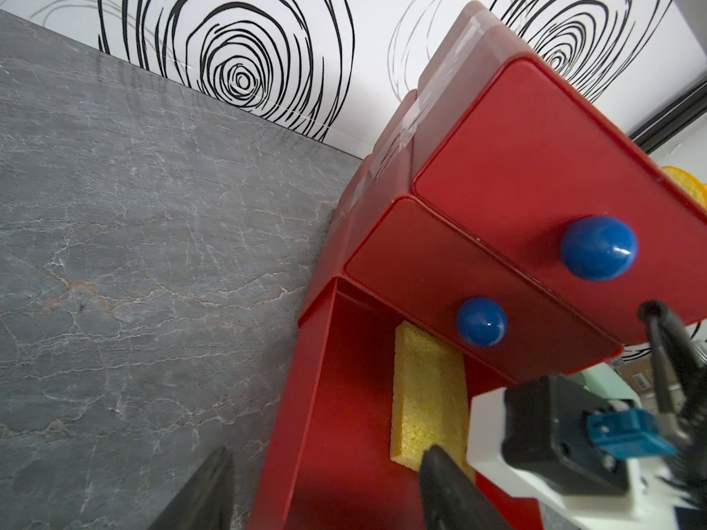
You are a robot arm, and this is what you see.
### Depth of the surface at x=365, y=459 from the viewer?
24.6cm

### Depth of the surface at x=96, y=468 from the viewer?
15.7cm

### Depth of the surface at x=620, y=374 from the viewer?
60.3cm

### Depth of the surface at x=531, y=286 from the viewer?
21.2cm

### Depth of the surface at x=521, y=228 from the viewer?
18.8cm

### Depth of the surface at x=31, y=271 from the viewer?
18.9cm

